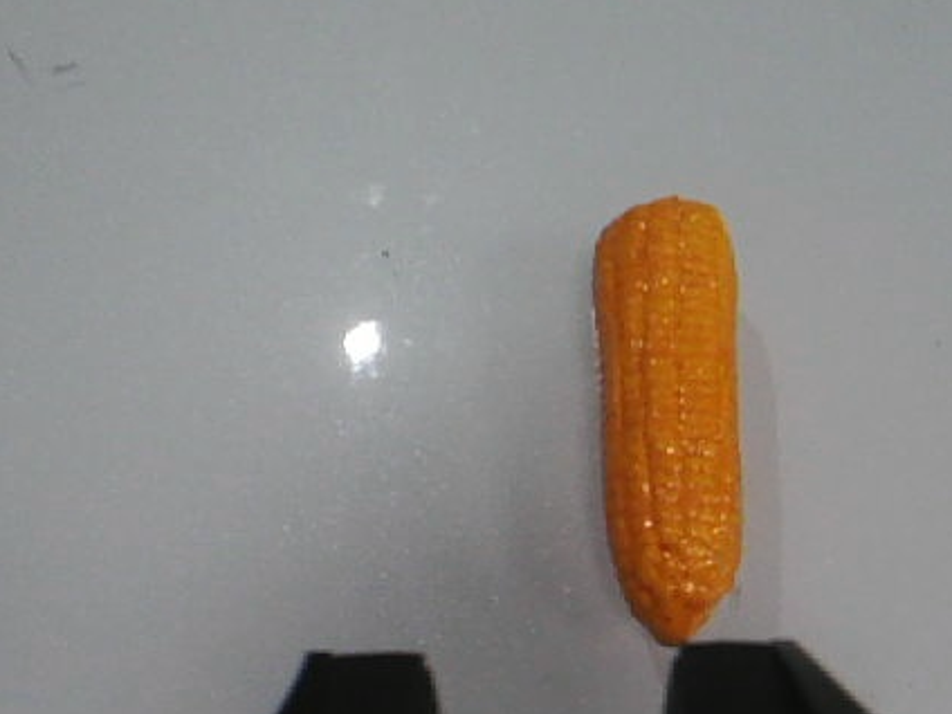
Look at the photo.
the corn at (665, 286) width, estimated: 37 mm
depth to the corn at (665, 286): 316 mm
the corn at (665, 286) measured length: 130 mm
